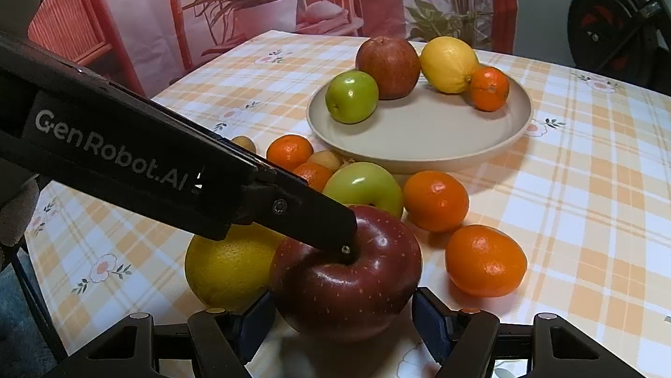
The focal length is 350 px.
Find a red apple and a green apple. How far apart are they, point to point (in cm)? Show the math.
Red apple: pixel (332, 300), depth ≈ 11.4 cm
Green apple: pixel (353, 92), depth ≈ 28.3 cm
Offset in the image plane ≈ 13.0 cm
Depth offset = 28.3 - 11.4 = 16.9 cm
Distance = sqrt(offset in the image plane^2 + depth offset^2) = sqrt(13.0^2 + 16.9^2) = 21.3 cm
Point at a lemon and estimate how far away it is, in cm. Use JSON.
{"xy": [449, 62], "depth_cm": 29.1}
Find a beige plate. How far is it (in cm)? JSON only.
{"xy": [426, 130], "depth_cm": 28.5}
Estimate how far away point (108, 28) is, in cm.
53.3
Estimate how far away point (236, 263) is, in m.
0.156
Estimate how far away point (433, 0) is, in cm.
76.1
